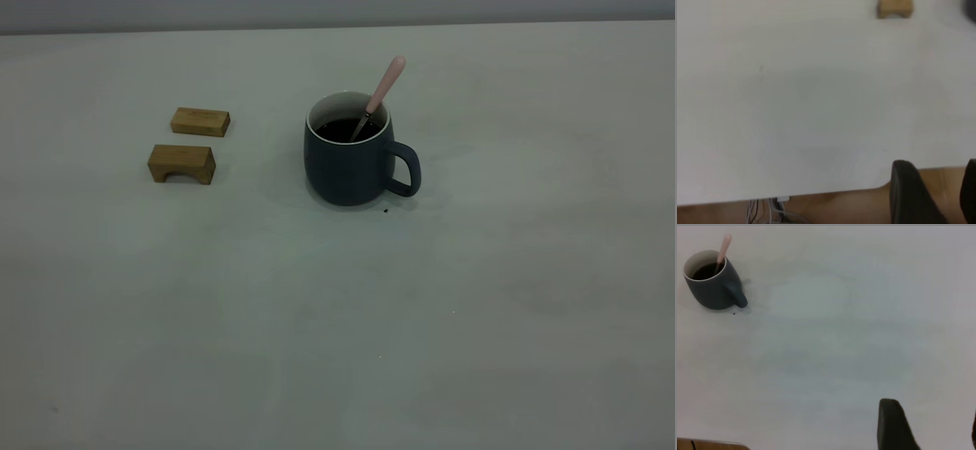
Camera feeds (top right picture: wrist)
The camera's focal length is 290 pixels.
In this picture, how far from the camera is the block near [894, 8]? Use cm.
52.8cm
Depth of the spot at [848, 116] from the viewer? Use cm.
50.4cm
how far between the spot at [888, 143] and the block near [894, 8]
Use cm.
24.7cm
